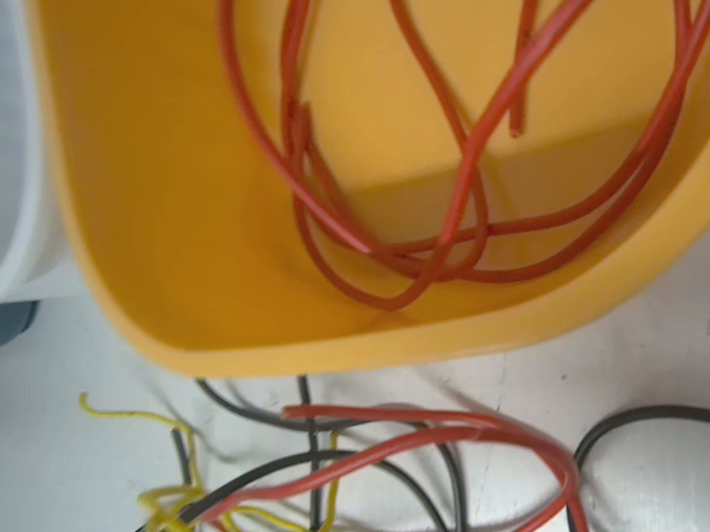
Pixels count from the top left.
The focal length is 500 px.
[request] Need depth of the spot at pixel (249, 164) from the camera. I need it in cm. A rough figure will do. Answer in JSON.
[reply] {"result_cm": 18}
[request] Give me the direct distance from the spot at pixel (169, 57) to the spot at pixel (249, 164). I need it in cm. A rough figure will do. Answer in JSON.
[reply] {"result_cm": 3}
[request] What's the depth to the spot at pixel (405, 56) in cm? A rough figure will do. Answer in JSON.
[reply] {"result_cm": 17}
